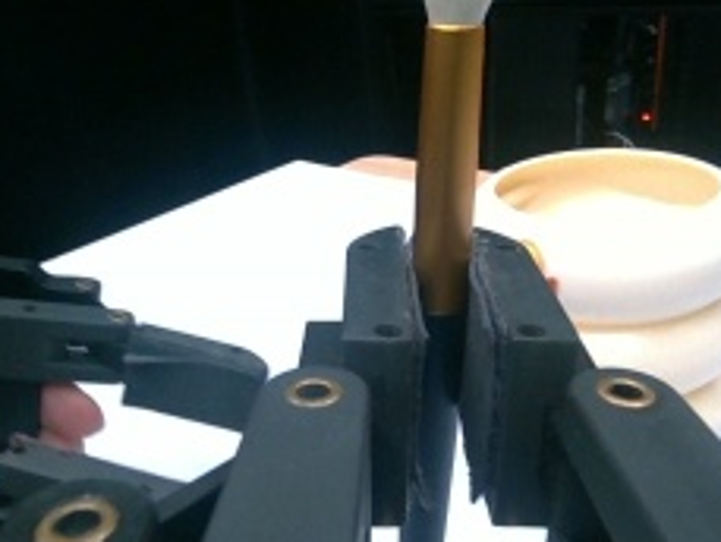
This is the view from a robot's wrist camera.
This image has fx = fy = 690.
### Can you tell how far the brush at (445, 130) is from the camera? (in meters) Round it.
I'd say 0.09 meters.

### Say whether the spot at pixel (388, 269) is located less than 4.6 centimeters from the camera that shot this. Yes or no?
no

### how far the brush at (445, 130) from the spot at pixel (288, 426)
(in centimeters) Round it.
~5 centimeters

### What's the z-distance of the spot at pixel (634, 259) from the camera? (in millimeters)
200 millimeters, roughly.

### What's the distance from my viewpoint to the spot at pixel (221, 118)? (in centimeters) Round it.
136 centimeters or so.

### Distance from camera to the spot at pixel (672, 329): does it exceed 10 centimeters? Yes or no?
yes

